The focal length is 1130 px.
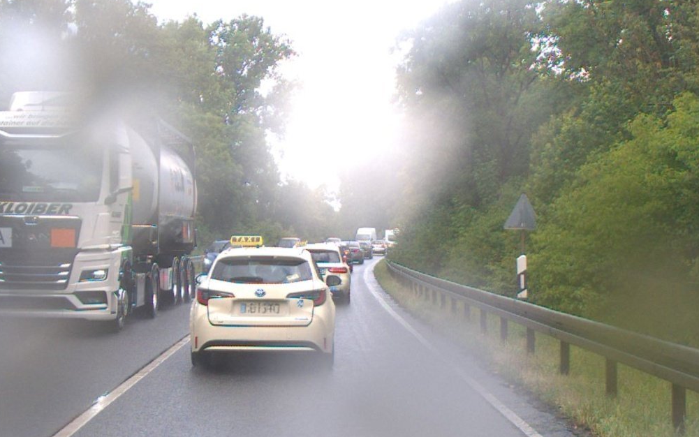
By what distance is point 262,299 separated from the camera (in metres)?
12.7

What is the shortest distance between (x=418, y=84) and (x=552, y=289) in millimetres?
25535

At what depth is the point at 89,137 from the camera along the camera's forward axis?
18721 millimetres

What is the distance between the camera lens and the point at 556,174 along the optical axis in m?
24.8

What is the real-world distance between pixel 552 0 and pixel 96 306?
22.6 meters

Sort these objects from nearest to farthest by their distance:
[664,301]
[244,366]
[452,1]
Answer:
[244,366], [664,301], [452,1]

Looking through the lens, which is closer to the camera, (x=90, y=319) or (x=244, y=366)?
(x=244, y=366)

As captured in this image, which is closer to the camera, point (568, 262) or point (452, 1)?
point (568, 262)

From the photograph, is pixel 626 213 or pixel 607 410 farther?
pixel 626 213

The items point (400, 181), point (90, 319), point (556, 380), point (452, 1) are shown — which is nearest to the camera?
point (556, 380)

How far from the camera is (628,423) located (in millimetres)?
9015

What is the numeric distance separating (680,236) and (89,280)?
943 centimetres

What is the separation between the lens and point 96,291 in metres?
18.3

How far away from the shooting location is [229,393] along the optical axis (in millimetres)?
11760

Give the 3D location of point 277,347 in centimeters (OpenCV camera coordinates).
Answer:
(-82, 139, 1274)

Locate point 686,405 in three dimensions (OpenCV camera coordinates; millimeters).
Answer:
(2835, 1501, 9612)

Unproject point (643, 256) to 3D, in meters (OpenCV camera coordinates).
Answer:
(4.56, 0.56, 17.71)

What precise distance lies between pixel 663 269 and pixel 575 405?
7.81 metres

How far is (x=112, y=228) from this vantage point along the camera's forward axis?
18.5 m

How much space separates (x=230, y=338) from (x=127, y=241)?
23.2 feet

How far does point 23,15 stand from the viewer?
4493cm

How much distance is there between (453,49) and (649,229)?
25.9 metres

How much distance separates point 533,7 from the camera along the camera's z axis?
139 feet
